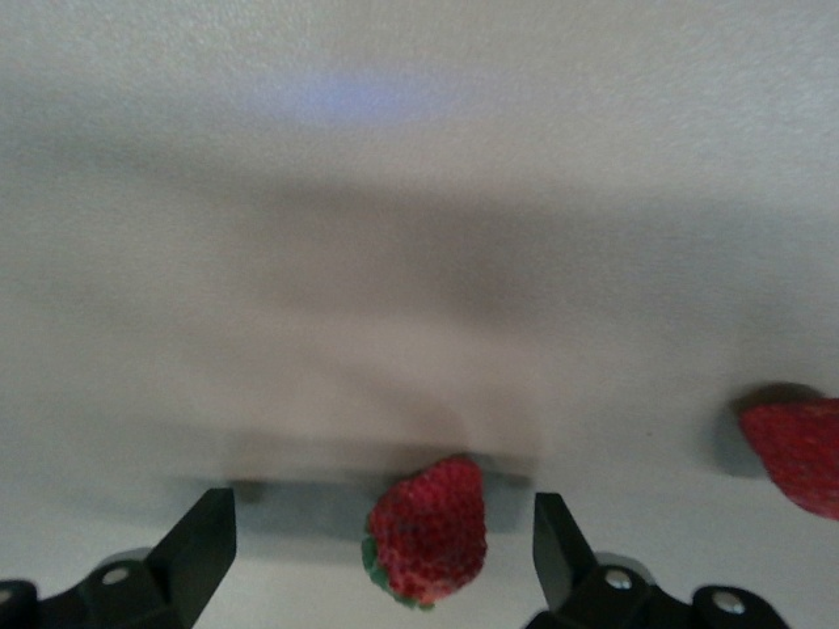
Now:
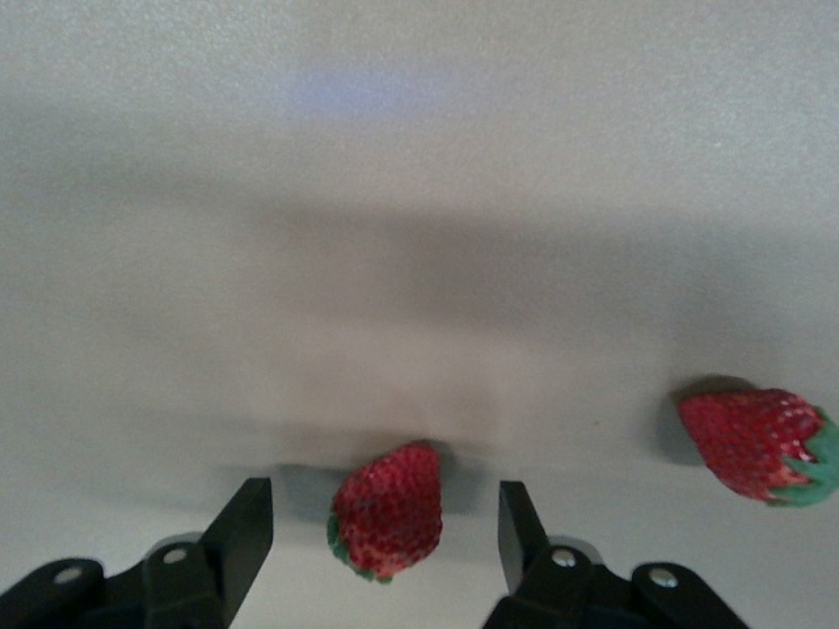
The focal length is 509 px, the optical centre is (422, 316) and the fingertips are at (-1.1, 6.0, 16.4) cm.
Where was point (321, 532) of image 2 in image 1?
[351, 553]
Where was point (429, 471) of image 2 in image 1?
[473, 489]
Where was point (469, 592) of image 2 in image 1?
[507, 609]
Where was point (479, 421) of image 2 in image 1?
[522, 433]
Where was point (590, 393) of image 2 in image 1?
[644, 403]
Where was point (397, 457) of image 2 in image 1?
[438, 474]
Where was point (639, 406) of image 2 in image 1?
[695, 416]
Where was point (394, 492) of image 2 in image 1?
[438, 514]
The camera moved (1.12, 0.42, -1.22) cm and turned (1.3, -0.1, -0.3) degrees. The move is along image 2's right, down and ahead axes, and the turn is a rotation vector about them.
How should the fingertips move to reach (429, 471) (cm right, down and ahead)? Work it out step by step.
Match in image 1: (473, 489)
Lens distortion: small
Without the rotation = (473, 489) rotated by (-1.3, 0.1, 0.3) degrees = (473, 502)
Shift in x = 473 - 429 = 44 px
Pixels from centre = 473 - 422 = 51 px
Depth = (focal length * move right - pixels from centre * move ahead) / shift = (509 * 1.12 - 51 * (-1.22)) / 44 = (570.08 - (-62.22)) / 44 = 632.3 / 44 = 14.4 cm
Right of the camera = (x - centre x) * depth / focal length = (429 - 422) * 14.4 / 509 = 0.2 cm
Down from the camera = (y - centre y) * depth / focal length = (471 - 316) * 14.4 / 509 = 4.4 cm
Offset = (right, down, depth) - fingertips = (0.2, 4.4, 14.4) - (-1.1, 6.0, 16.4) = (1.3, -1.6, -2.0) cm
Between the fingers? maybe
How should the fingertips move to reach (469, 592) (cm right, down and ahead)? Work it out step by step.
Match in image 1: (507, 609)
Lens distortion: small
Without the rotation = (507, 609) rotated by (-1.3, 0.1, 0.3) degrees = (507, 625)
Shift in x = 507 - 469 = 38 px
Pixels from centre = 507 - 422 = 85 px
Depth = (focal length * move right - pixels from centre * move ahead) / shift = (509 * 1.12 - 85 * (-1.22)) / 38 = (570.08 - (-103.7)) / 38 = 673.78 / 38 = 17.7 cm
Right of the camera = (x - centre x) * depth / focal length = (469 - 422) * 17.7 / 509 = 1.6 cm
Down from the camera = (y - centre y) * depth / focal length = (592 - 316) * 17.7 / 509 = 9.6 cm
Offset = (right, down, depth) - fingertips = (1.6, 9.6, 17.7) - (-1.1, 6.0, 16.4) = (2.7, 3.6, 1.3) cm
Between the fingers? no
